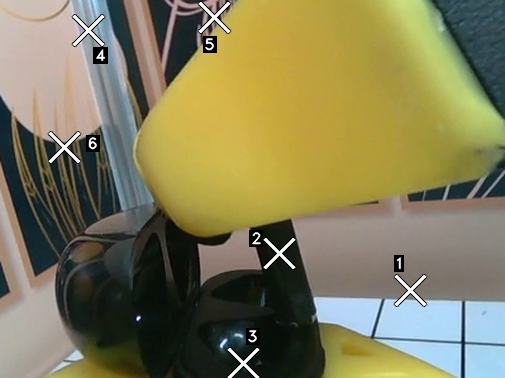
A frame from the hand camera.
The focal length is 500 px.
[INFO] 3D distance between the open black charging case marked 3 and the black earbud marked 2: 1.6cm.
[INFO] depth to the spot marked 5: 73.4cm.
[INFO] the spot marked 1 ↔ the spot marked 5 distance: 49.7cm.
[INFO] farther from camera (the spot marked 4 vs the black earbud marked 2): The spot marked 4.
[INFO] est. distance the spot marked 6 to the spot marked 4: 19.8cm.
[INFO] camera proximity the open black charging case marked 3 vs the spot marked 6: The open black charging case marked 3.
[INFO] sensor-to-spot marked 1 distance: 74.3cm.
